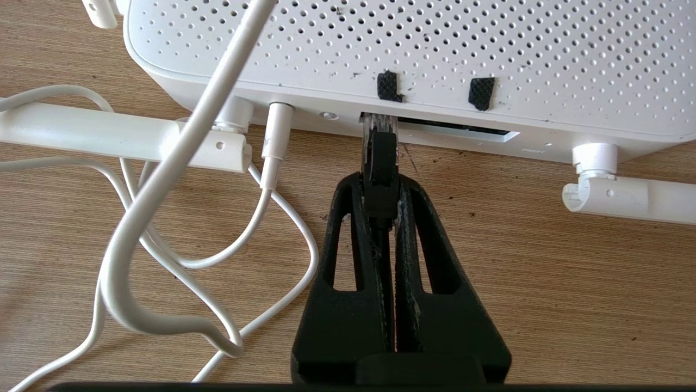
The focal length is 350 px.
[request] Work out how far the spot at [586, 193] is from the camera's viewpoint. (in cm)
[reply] 13.9 cm.
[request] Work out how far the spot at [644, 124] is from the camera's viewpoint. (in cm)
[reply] 13.2 cm from the camera.
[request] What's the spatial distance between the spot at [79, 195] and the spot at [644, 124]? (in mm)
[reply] Just about 241 mm.
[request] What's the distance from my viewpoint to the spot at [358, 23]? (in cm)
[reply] Estimated at 13.1 cm.
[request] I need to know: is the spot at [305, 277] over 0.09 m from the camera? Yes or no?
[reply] Yes.
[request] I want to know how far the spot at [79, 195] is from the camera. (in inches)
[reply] 6.4 in, roughly.
